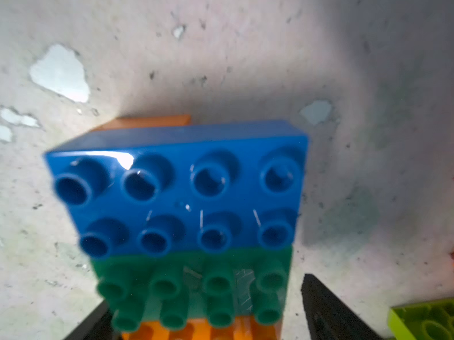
How far does the arm still need to advance before the fingertips are even with the green brick at column 439, row 320?

14 mm

Need to know: does aligning with the green brick at column 439, row 320 require a leftward move of the jaws?

No

camera image wise should i go up or down to be aiming at the green brick at column 439, row 320

Down

